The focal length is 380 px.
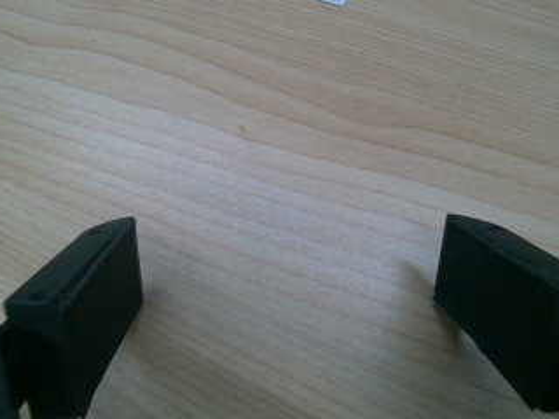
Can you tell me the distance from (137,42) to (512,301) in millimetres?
149

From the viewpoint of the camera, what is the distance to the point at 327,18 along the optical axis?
15.6 cm

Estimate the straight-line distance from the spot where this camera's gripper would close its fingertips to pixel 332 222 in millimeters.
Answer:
17

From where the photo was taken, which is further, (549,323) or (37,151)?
(37,151)

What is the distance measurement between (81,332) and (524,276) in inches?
3.00

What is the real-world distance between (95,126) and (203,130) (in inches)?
1.51

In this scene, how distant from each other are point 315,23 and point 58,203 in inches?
4.68

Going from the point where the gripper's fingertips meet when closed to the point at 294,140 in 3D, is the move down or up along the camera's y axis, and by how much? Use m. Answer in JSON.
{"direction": "up", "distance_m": 0.030}

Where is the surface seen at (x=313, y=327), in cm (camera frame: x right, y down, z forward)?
(0.9, 3.3, 10.8)

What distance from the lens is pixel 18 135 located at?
0.416 feet

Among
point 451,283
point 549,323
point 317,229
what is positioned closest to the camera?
point 549,323

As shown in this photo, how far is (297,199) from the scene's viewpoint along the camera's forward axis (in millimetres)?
124

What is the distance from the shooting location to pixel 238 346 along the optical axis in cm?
10.4

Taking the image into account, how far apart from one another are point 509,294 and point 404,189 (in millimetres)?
59

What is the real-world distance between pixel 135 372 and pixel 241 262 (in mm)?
41

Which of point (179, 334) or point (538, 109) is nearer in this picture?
point (179, 334)

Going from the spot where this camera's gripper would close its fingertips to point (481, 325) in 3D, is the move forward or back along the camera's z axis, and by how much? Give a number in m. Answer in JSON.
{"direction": "back", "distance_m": 0.033}

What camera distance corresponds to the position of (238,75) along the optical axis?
5.60 inches

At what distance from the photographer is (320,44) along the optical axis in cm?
15.1

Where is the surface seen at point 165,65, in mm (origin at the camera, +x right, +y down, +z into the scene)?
(-44, -55, 143)

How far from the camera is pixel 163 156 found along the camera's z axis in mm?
128

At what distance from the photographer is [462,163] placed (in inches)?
5.17

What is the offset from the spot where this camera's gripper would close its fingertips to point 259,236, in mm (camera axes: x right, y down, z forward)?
(-9, 2, 6)

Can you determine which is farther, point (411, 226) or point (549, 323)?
point (411, 226)

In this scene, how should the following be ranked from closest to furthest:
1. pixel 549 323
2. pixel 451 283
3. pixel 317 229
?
pixel 549 323
pixel 451 283
pixel 317 229

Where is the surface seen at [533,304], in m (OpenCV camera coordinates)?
(0.043, 0.016, 0.067)

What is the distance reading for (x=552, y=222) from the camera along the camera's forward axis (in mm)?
125
